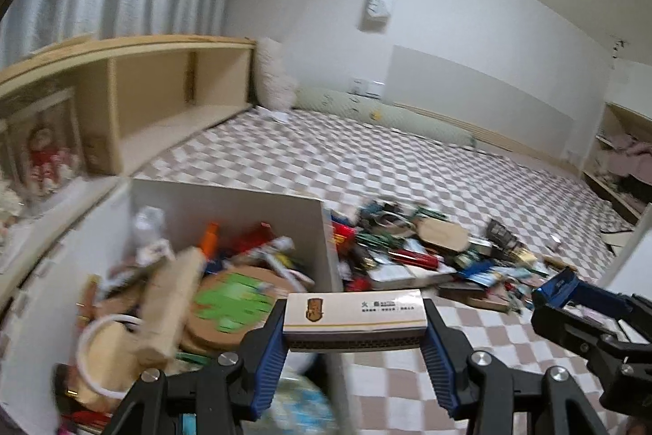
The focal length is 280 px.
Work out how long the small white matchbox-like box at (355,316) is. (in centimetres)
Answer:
5.4 cm
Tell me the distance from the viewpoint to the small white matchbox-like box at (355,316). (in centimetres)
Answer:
10.0 cm
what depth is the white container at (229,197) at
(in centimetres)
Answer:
30.1 cm
